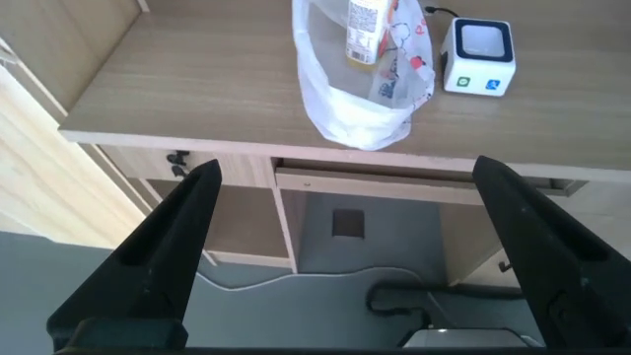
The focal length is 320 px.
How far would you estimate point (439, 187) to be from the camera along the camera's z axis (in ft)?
1.811

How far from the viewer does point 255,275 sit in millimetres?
1090

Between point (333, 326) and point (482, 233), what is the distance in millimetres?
515

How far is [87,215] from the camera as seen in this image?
2.801 ft

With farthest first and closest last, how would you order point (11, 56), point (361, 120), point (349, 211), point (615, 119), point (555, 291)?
point (349, 211) → point (615, 119) → point (11, 56) → point (361, 120) → point (555, 291)

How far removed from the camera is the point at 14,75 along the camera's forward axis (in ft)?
1.464

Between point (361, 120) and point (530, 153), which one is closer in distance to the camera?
point (361, 120)

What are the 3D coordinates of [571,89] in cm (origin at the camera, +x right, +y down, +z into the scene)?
(42.5, -16.1, 54.5)

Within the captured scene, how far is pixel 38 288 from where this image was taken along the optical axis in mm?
1071

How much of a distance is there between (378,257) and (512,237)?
105.2cm

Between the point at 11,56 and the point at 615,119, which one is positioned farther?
the point at 615,119

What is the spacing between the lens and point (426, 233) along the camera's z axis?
46.18 inches

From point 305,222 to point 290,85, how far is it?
2.333 ft

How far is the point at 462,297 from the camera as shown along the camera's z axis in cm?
105.3

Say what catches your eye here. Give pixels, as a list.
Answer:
- bag (360, 89)

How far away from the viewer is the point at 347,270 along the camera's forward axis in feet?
3.597

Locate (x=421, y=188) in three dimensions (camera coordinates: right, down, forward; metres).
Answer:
(0.177, 0.007, 0.560)

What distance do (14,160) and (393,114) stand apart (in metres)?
0.750
